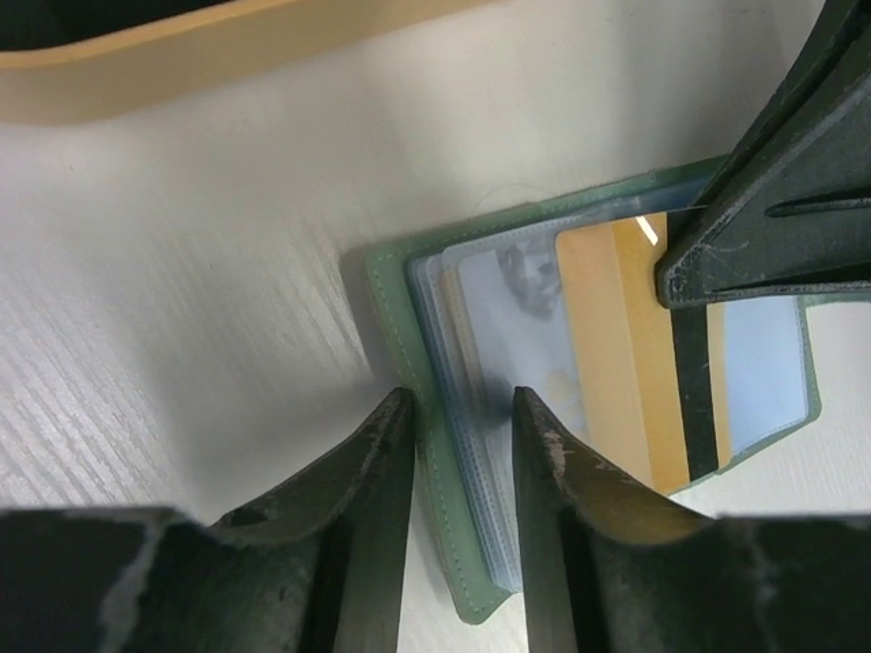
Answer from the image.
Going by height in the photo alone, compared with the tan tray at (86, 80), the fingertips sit lower.
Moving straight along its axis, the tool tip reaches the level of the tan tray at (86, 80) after 1.5 cm.
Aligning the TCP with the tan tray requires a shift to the left.
